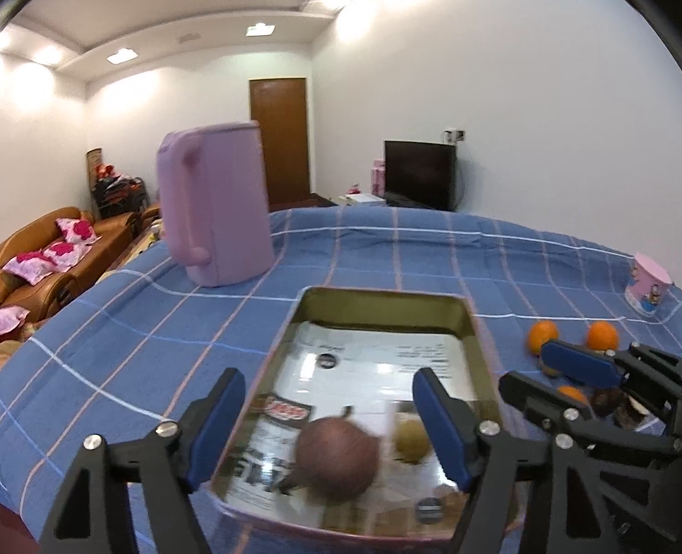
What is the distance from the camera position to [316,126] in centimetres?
386.0

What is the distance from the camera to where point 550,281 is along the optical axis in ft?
1.200

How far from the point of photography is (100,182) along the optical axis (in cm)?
253.5

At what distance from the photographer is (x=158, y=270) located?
1.169 feet

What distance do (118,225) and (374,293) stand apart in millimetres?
3344

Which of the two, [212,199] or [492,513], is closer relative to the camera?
[492,513]

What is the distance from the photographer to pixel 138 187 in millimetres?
2950

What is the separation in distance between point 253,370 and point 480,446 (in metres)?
0.190

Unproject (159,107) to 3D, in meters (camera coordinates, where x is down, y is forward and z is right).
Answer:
(-2.522, 2.886, -2.549)

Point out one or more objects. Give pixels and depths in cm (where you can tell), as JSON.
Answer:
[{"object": "sofa", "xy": [46, 256]}, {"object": "smaller yellowish fruit", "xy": [412, 440], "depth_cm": 15.0}, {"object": "pink printed cup", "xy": [647, 285]}, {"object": "rectangular tin tray", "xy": [384, 297], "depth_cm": 25.0}, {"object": "blue checked tablecloth", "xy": [129, 316], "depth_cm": 26.8}, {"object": "brown round fruit", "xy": [338, 458], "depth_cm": 10.9}]

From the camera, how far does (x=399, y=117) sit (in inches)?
79.60

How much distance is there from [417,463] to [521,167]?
1.513 m

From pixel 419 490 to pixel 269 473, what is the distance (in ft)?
0.297

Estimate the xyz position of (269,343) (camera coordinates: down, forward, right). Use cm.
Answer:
(6.0, 24.8, -6.6)

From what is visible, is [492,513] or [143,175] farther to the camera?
[143,175]

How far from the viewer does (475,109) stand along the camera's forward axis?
1317 millimetres

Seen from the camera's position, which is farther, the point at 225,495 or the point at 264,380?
the point at 264,380

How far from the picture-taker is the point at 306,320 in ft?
0.870
